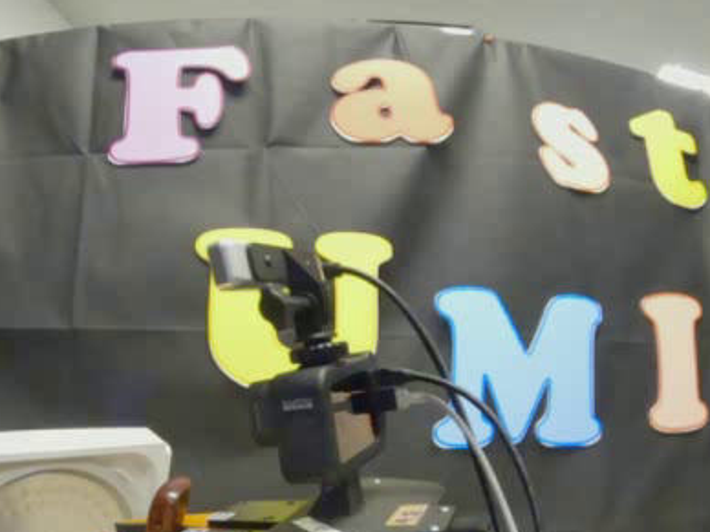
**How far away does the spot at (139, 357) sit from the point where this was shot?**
Somewhere near 98.3 cm.

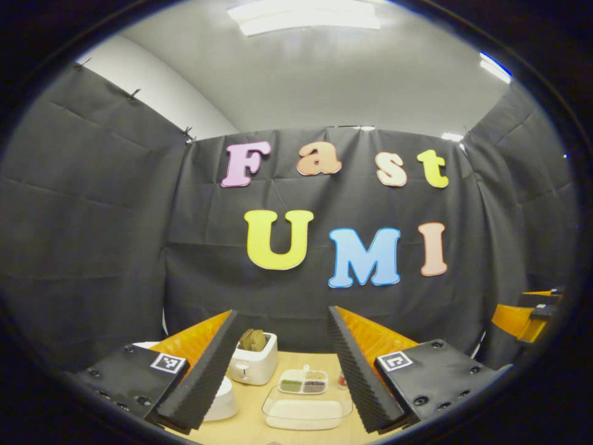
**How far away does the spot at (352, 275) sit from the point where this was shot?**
Somewhere near 89.8 cm.

